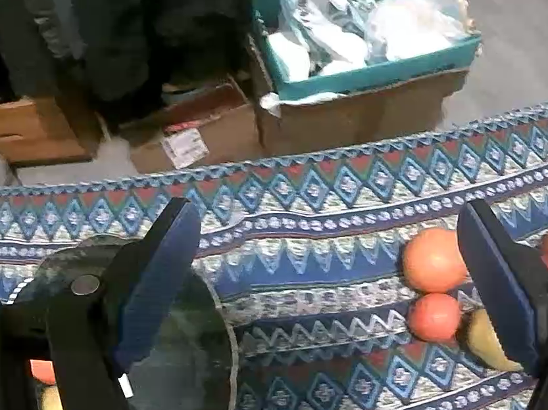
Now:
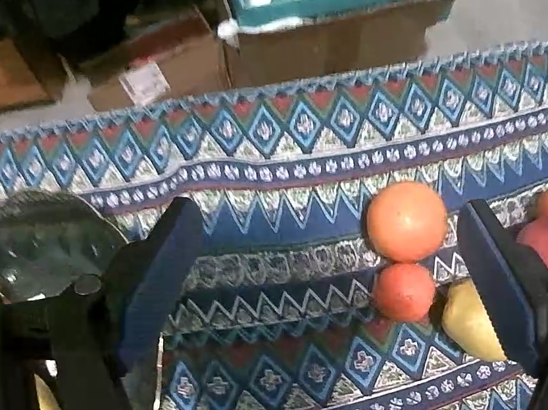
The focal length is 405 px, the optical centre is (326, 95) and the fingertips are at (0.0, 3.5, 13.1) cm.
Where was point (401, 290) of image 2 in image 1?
[431, 316]
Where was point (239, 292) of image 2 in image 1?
[298, 321]
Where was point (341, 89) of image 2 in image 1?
[377, 154]
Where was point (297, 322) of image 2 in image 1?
[346, 345]
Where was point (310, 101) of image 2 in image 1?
[352, 165]
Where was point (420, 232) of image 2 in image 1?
[445, 269]
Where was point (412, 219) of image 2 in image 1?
[438, 258]
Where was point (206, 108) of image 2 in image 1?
[264, 170]
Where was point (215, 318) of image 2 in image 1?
[278, 342]
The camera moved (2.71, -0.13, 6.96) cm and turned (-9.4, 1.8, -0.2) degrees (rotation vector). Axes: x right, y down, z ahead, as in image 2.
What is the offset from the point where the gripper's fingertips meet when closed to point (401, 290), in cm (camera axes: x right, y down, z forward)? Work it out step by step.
Same point in image 1: (431, 316)
Lens distortion: too large to triangulate
Depth by eye ≈ 24.7 cm
Right of the camera ≈ 5.0 cm
Down from the camera ≈ 13.2 cm
Offset = (right, down, depth) − fingertips = (5.0, 13.2, 24.7) − (0.0, 3.5, 13.1) = (5.0, 9.7, 11.6) cm
Between the fingers? no
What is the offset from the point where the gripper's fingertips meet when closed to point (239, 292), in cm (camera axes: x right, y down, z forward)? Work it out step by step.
Same point in image 1: (298, 321)
Lens distortion: too large to triangulate
Depth by eye ≈ 25.6 cm
Right of the camera ≈ -6.1 cm
Down from the camera ≈ 13.9 cm
Offset = (right, down, depth) − fingertips = (-6.1, 13.9, 25.6) − (0.0, 3.5, 13.1) = (-6.1, 10.4, 12.5) cm
Between the fingers? no
